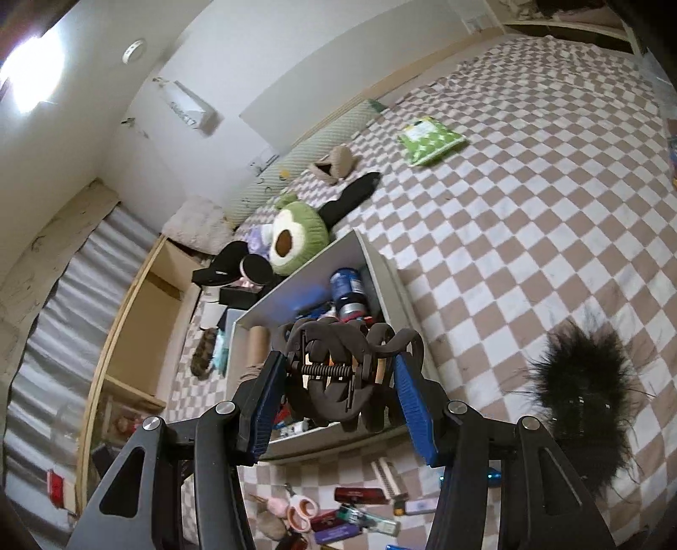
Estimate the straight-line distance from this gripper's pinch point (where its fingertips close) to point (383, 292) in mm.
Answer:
171

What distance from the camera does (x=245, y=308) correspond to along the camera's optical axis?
61.1 centimetres

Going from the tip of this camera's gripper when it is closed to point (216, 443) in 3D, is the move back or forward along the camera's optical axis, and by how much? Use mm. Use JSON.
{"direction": "back", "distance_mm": 75}

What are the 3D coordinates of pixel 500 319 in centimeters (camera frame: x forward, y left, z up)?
(28.0, -19.8, -3.5)

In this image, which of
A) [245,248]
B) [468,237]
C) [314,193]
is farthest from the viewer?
[314,193]

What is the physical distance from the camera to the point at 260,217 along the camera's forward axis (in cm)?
109.7

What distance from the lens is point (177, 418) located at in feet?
2.109

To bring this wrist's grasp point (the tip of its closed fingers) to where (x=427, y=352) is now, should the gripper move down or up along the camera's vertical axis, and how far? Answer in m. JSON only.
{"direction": "down", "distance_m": 0.042}

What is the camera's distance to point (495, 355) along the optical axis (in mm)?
262

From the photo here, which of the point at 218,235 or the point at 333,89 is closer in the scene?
the point at 333,89

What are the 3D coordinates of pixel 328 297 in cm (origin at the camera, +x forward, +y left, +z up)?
(46.9, 2.3, -1.2)

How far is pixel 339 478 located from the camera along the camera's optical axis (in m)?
0.299

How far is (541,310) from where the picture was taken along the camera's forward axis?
0.807 feet

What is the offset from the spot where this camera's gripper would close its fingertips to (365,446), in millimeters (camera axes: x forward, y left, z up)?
(177, -32, -173)

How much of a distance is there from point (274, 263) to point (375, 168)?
39.3cm

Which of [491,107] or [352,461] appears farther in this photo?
[491,107]

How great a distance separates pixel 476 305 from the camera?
1.029 feet

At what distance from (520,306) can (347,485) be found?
326 millimetres

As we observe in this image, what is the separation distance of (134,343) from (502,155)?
4.672 feet

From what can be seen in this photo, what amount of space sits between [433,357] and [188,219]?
1186mm

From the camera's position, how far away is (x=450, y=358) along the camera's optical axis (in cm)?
30.1

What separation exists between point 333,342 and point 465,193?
0.440 metres

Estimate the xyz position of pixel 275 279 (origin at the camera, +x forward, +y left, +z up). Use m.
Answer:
(0.674, 0.173, 0.029)

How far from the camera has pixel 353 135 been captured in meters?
0.903

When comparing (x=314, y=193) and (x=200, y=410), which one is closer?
(x=200, y=410)

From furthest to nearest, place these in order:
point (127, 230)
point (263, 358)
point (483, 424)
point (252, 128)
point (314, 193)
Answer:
point (127, 230) > point (252, 128) > point (314, 193) > point (263, 358) > point (483, 424)

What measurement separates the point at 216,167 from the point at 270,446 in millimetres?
1312
